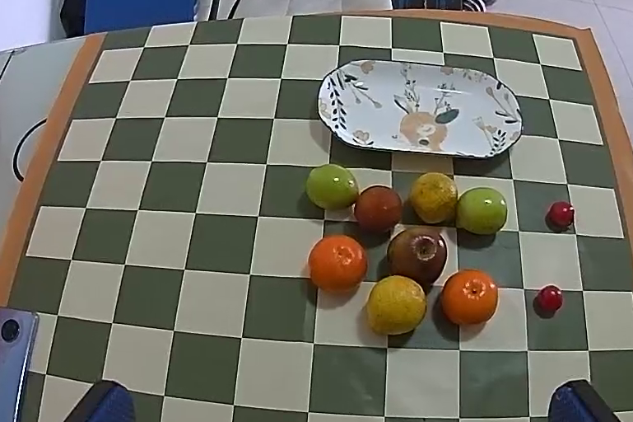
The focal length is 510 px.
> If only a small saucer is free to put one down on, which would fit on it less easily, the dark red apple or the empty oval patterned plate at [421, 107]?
the empty oval patterned plate
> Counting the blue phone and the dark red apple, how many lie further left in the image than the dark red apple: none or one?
one
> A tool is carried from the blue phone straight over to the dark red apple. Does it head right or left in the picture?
right
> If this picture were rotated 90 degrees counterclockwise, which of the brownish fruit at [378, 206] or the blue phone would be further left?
the brownish fruit
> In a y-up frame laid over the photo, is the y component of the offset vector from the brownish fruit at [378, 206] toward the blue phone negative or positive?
negative
